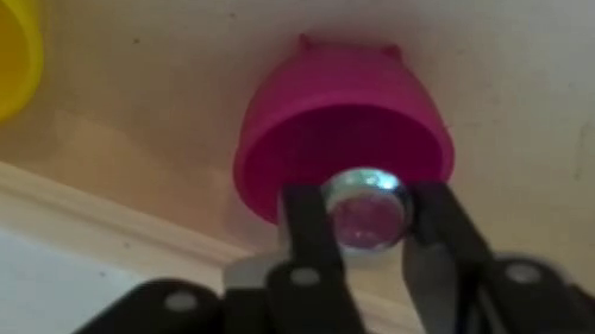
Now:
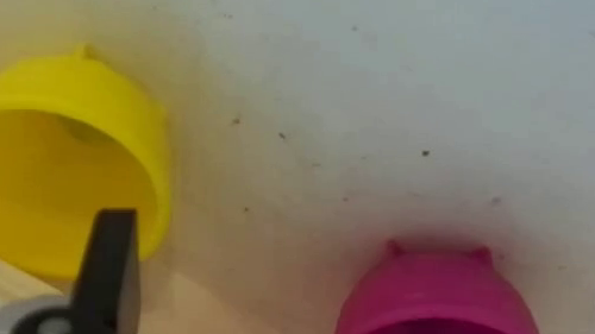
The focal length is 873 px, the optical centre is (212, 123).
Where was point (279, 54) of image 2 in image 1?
out of view
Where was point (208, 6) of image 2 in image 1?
out of view
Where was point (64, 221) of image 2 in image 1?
out of view
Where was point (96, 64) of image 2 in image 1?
out of view
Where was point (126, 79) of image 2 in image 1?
out of view
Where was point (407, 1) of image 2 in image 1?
out of view
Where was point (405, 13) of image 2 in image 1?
out of view
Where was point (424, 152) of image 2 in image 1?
out of view
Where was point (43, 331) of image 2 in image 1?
on the gripper
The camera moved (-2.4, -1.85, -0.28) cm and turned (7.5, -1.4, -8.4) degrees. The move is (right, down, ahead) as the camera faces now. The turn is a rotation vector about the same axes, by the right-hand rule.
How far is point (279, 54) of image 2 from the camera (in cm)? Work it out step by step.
Match in image 1: out of view, so can't triangulate
Depth by eye ≈ 21.8 cm
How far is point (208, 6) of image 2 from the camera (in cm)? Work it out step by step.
Match in image 1: out of view, so can't triangulate
Depth by eye ≈ 21.2 cm
